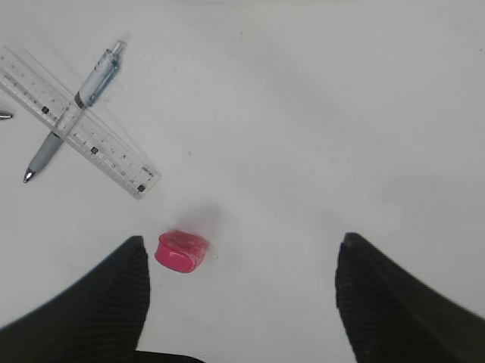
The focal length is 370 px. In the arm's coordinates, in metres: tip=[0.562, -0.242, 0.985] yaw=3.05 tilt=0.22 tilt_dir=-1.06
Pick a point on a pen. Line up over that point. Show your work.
Pen: pixel (96, 80)
Spot straight below the gripper: (264, 140)
Offset right in the image ≈ -0.138 m
Offset up in the image ≈ 0.048 m
Image right, in the arm's axes = (cos(yaw), sin(yaw)) = (cos(3.05), sin(3.05)) = (-0.996, 0.091)
Image up, in the arm's axes = (-sin(yaw), cos(yaw)) = (-0.091, -0.996)
Move = offset right × image right + offset up × image up = -0.138 × (-0.996, 0.091) + 0.048 × (-0.091, -0.996) = (0.133, -0.060) m
New position = tip + move = (0.562, -0.242) + (0.133, -0.060) = (0.695, -0.302) m
Distance to move = √(0.133² + (-0.060)²) = 0.146 m
Lined up before the move (within 0.02 m)? 0.146 ≥ 0.02, so no
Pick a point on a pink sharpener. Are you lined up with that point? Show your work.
Pink sharpener: pixel (180, 252)
Spot straight below the gripper: (264, 140)
Offset right in the image ≈ -0.063 m
Offset up in the image ≈ -0.085 m
Image right, in the arm's axes = (cos(yaw), sin(yaw)) = (cos(3.05), sin(3.05)) = (-0.996, 0.091)
Image up, in the arm's axes = (-sin(yaw), cos(yaw)) = (-0.091, -0.996)
Move = offset right × image right + offset up × image up = -0.063 × (-0.996, 0.091) + (-0.085) × (-0.091, -0.996) = (0.070, 0.079) m
New position = tip + move = (0.562, -0.242) + (0.070, 0.079) = (0.632, -0.163) m
Distance to move = √(0.070² + 0.079²) = 0.106 m
Lined up (within 0.02 m)? 0.106 ≥ 0.02, so no
